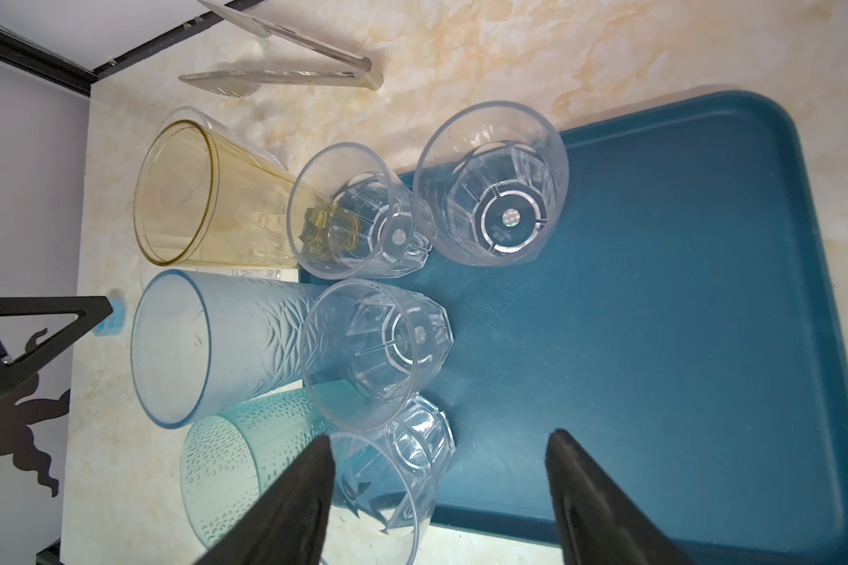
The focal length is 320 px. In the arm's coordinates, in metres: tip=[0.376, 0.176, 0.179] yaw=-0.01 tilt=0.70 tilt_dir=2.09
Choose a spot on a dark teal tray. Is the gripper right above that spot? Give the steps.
Dark teal tray: at (661, 340)
Going straight down, the gripper lands at: (518, 364)
Gap right in the image: about 0.093 m
Gap up in the image: about 0.019 m
Image right, in the arm's axes = (cos(yaw), sin(yaw)) = (cos(-0.01), sin(-0.01)) = (1.000, -0.010)
Image up, in the arm's axes = (-sin(yaw), cos(yaw)) = (0.010, 1.000)
Move = gap right * image right + gap up * image up = 0.093 * (1.000, -0.010) + 0.019 * (0.010, 1.000) = (0.093, 0.018) m
Target = tip + move = (0.376, 0.176) + (0.093, 0.018) = (0.469, 0.194) m
Length of the move = sqrt(0.093^2 + 0.018^2) = 0.095 m
Lined up (within 0.02 m)? 0.095 >= 0.02, so no
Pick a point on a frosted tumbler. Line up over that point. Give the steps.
Frosted tumbler: at (218, 326)
Going straight down, the gripper lands at: (518, 364)
Gap right in the image: about -0.132 m
Gap up in the image: about 0.031 m
Image right, in the arm's axes = (cos(yaw), sin(yaw)) = (cos(-0.01), sin(-0.01)) = (1.000, -0.010)
Image up, in the arm's axes = (-sin(yaw), cos(yaw)) = (0.010, 1.000)
Move = gap right * image right + gap up * image up = -0.132 * (1.000, -0.010) + 0.031 * (0.010, 1.000) = (-0.132, 0.032) m
Target = tip + move = (0.376, 0.176) + (-0.132, 0.032) = (0.244, 0.208) m
Length of the move = sqrt((-0.132)^2 + 0.032^2) = 0.136 m
Already lined up (within 0.02 m)? 0.136 >= 0.02, so no
